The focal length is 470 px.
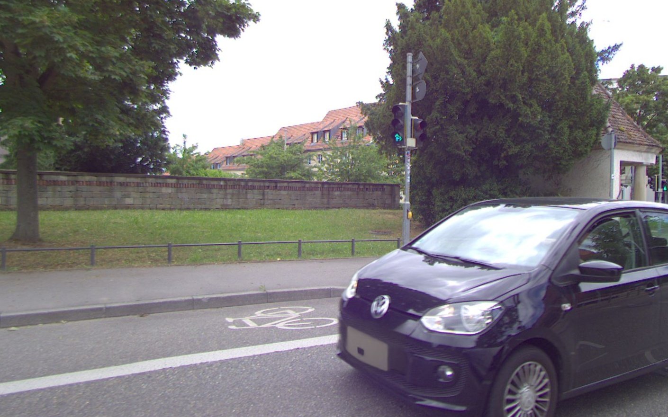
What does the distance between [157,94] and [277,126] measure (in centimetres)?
6977

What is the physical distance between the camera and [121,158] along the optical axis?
55.9ft

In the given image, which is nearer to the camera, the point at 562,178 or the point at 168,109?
the point at 562,178

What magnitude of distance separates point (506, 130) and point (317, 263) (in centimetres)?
730

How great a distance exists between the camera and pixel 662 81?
2844cm

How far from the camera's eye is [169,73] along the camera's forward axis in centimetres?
1193

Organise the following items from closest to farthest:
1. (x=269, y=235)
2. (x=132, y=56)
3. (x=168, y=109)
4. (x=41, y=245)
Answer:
(x=132, y=56)
(x=41, y=245)
(x=269, y=235)
(x=168, y=109)

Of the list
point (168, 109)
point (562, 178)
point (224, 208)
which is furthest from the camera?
point (168, 109)

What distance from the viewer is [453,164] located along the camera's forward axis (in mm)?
13226

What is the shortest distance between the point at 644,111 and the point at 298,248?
3210cm

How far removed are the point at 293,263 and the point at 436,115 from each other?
21.8 ft

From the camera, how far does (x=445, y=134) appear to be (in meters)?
12.6

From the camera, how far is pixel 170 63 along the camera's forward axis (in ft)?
33.0

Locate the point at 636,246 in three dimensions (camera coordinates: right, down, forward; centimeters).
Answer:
(262, 32, 406)

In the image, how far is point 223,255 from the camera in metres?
8.59

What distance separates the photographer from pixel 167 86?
10.9 metres

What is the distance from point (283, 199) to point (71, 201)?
26.6ft

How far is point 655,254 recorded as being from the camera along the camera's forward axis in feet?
10.7

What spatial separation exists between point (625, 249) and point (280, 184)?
1763 centimetres

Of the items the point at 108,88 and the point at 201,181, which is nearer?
the point at 108,88

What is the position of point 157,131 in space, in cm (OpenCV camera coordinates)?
(-655, -275, 1727)

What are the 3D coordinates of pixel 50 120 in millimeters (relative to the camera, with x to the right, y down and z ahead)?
(-4410, -1311, 7231)

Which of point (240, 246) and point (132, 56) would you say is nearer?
point (132, 56)
